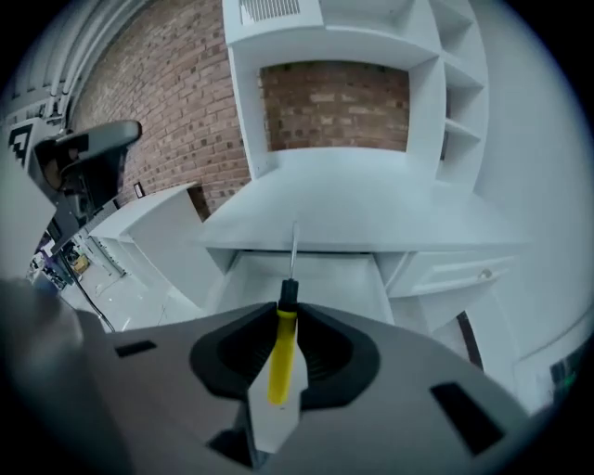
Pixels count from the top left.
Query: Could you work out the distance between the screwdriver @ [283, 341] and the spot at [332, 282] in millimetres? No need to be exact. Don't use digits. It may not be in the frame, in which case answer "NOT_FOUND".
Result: two hundred forty-two millimetres
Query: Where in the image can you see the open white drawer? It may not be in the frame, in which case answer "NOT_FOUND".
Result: [306, 278]
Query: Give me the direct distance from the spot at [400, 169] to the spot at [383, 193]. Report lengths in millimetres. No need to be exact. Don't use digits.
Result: three hundred eighty-one millimetres
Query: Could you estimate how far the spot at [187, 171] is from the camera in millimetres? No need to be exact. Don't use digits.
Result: seven hundred eighty-two millimetres
